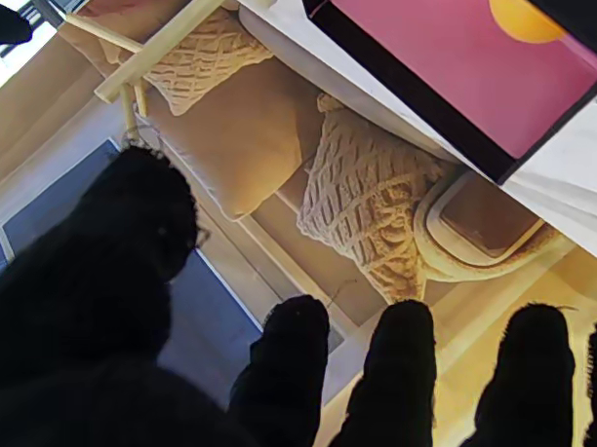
From the camera, how far is the surface at (205, 178)? Round it.
29 inches

Work out which of the surface at (190, 318) and the surface at (434, 6) is closer to the camera.
the surface at (434, 6)

Which one is deeper in the image, the surface at (450, 312) or the surface at (355, 151)?
the surface at (355, 151)

Work out which of the surface at (493, 150) and the surface at (477, 382) is closer to the camera.
the surface at (493, 150)

Determine the distance from the surface at (450, 312) to the surface at (477, 382). Round it.
3 inches

